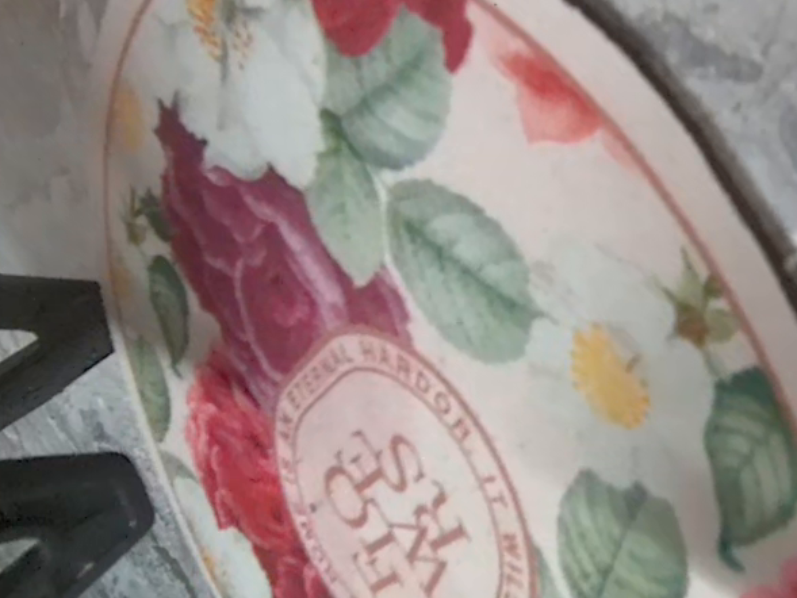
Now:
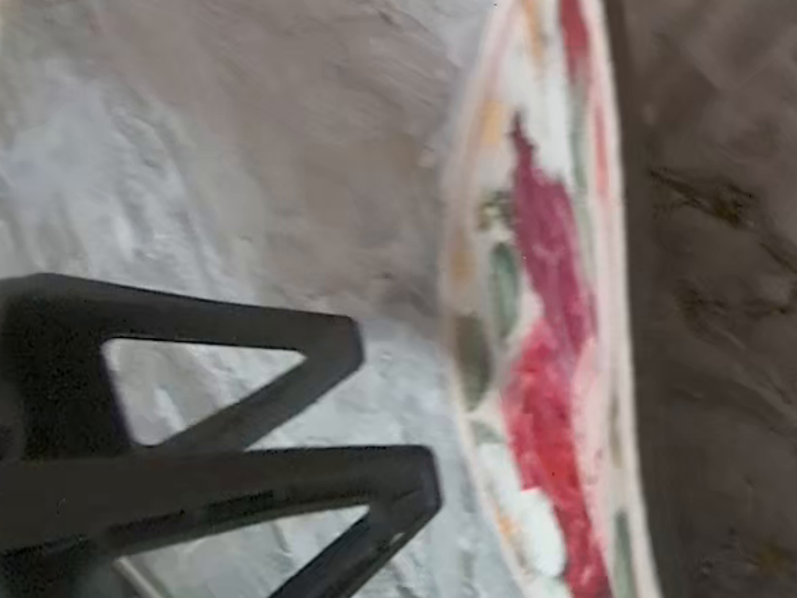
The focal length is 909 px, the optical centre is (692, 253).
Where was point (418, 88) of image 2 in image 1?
out of view
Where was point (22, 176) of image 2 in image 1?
out of view
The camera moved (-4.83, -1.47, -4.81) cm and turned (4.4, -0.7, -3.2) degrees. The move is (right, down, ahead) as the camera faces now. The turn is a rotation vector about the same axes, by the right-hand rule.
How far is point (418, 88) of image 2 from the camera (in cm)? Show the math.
Match in image 1: out of view, so can't triangulate
Estimated depth ≈ 21.8 cm
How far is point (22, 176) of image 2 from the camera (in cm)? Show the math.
Match in image 1: out of view, so can't triangulate
Estimated depth ≈ 39.2 cm
